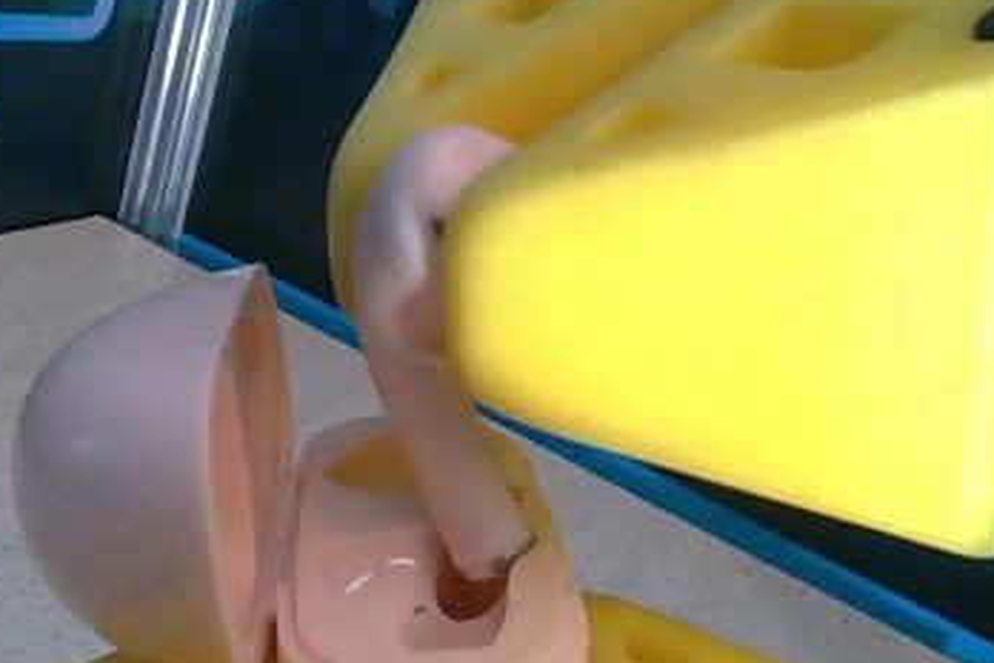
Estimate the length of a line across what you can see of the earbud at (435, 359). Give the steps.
Physical size ≈ 3.3 cm
Endpoints: (425, 133), (447, 613)
Size in the image = √((447 - 425)² + (613 - 133)²) = 481 px
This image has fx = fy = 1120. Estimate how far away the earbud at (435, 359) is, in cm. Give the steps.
Depth = focal length · physical size / size in the image = 1120 · 3.3 / 481 = 7.7 cm
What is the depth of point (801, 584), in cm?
64.1
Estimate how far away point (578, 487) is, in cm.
67.6
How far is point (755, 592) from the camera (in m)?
0.620
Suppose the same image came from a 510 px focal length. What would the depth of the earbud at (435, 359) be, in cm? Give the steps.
Depth = focal length · physical size / size in the image = 510 · 3.3 / 481 = 3.5 cm
